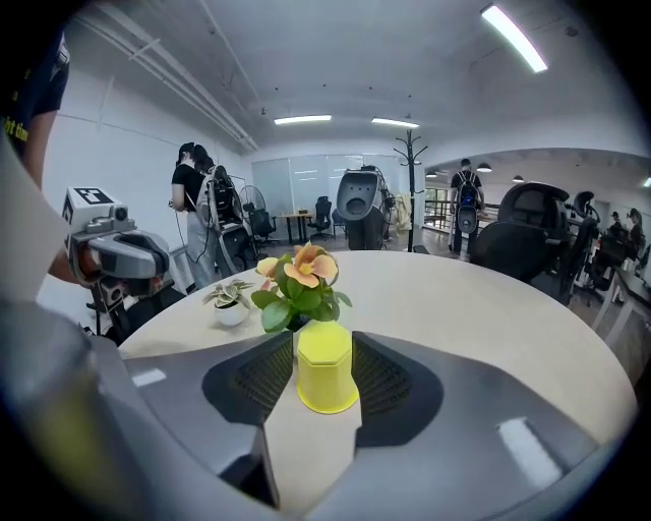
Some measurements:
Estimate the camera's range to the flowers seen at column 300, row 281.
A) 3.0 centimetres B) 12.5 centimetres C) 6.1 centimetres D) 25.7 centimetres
B)
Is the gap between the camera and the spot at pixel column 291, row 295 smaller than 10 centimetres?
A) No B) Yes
A)
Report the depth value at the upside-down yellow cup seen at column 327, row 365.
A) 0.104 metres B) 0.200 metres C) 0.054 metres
A)
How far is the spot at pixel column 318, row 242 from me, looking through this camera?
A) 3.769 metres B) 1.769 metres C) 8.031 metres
A)
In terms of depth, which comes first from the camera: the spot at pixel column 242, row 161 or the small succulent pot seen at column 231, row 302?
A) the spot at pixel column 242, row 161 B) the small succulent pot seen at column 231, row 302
B)
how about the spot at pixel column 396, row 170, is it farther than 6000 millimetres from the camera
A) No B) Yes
A)
